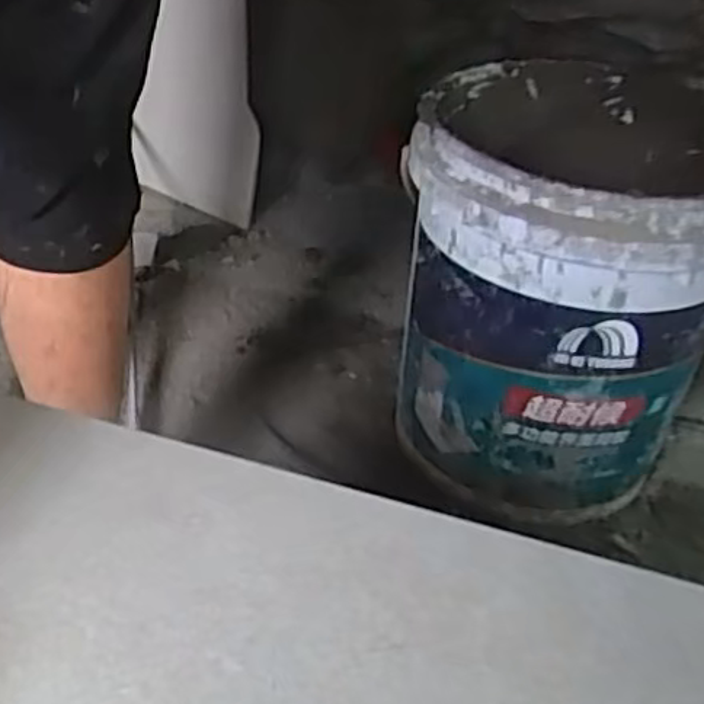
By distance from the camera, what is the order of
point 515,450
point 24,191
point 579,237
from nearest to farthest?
point 24,191 < point 579,237 < point 515,450

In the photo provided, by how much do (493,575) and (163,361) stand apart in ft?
2.33

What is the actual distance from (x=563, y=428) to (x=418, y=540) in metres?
0.41

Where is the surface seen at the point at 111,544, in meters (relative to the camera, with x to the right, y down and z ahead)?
(-0.108, 0.086, 0.404)

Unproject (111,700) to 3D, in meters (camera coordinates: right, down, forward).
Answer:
(-0.092, 0.133, 0.346)

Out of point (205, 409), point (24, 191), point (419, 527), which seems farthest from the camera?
point (205, 409)

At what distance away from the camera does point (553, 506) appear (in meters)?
0.86

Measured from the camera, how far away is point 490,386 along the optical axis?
819 millimetres

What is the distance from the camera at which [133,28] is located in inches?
22.46

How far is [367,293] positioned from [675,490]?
470mm

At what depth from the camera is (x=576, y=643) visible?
0.40 metres

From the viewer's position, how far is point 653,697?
0.38 meters

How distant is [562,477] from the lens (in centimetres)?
84.3

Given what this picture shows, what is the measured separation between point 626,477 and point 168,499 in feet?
1.80

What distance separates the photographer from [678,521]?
90.8 centimetres

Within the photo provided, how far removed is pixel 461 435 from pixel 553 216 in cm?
25.0

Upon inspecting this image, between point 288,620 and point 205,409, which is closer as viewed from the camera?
point 288,620

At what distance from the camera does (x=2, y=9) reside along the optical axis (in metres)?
0.52

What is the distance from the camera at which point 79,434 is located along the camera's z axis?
463mm

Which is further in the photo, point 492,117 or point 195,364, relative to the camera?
point 195,364

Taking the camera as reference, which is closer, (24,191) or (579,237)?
(24,191)

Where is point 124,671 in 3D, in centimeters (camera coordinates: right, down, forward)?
(-9.0, 12.5, 35.7)

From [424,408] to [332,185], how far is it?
616 millimetres
